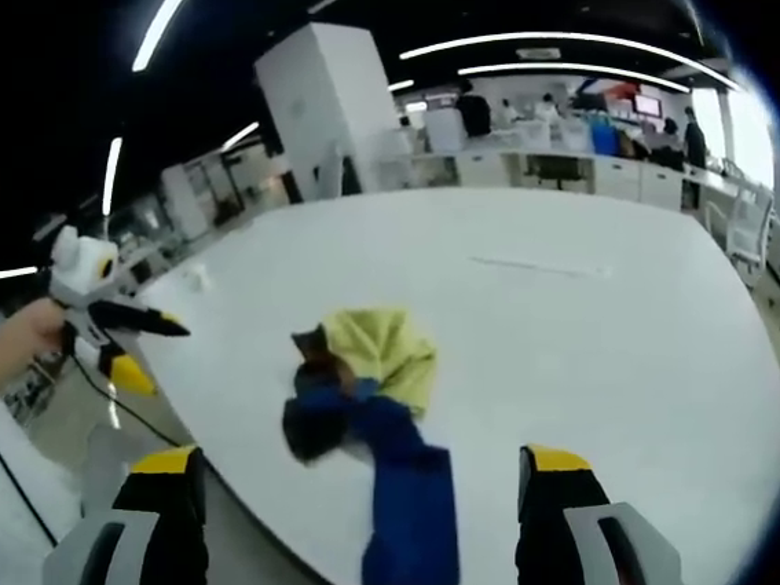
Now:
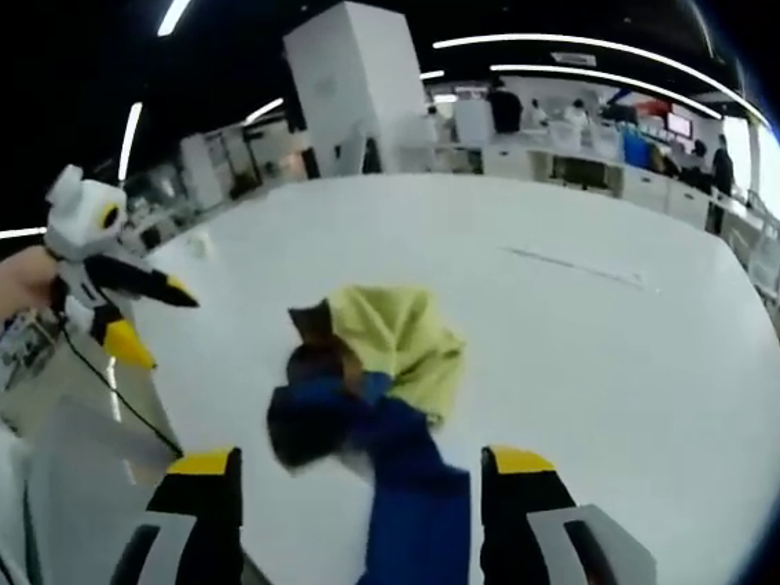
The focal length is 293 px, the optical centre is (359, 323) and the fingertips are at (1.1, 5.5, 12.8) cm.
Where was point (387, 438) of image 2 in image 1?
[379, 429]
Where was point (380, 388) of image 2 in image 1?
[370, 390]
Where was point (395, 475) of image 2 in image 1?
[390, 457]
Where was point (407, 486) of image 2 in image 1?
[400, 465]
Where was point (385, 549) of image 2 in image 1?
[387, 518]
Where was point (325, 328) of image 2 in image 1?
[322, 347]
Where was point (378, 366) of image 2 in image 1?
[367, 373]
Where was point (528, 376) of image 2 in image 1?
[493, 370]
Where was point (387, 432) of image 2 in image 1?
[379, 424]
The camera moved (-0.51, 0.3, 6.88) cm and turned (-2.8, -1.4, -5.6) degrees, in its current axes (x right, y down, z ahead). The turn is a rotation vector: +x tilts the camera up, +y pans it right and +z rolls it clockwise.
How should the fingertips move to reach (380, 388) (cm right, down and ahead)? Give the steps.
In image 1: (370, 390)
Lens distortion: small
Corrected for the turn = (370, 390) rotated by (2.8, 1.4, 5.6) degrees = (371, 376)
Parallax in y = 376 − 388 = -12 px
Pixels from centre = 376 − 323 = 53 px
Depth = (focal length × move down − pixels from centre × move ahead) / parallax = (293 × 0.3 − 53 × 6.88) / (-12) = (87.9 − 364.64) / (-12) = -276.74 / (-12) = 23.1 cm
Right of the camera = (x − centre x) × depth / focal length = (380 − 359) × 23.1 / 293 = 1.7 cm
Down from the camera = (y − centre y) × depth / focal length = (388 − 323) × 23.1 / 293 = 5.1 cm
Offset = (right, down, depth) − fingertips = (1.7, 5.1, 23.1) − (1.1, 5.5, 12.8) = (0.6, -0.4, 10.3) cm
If I closed now, would that point be between the fingertips? no
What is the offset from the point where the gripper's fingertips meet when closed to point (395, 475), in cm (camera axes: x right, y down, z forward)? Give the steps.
In image 1: (390, 457)
Lens distortion: too large to triangulate
Estimated depth ≈ 21.3 cm
Right of the camera ≈ 2.9 cm
Down from the camera ≈ 12.3 cm
Offset = (right, down, depth) − fingertips = (2.9, 12.3, 21.3) − (1.1, 5.5, 12.8) = (1.8, 6.8, 8.5) cm
If I closed now, would that point be between the fingertips? no
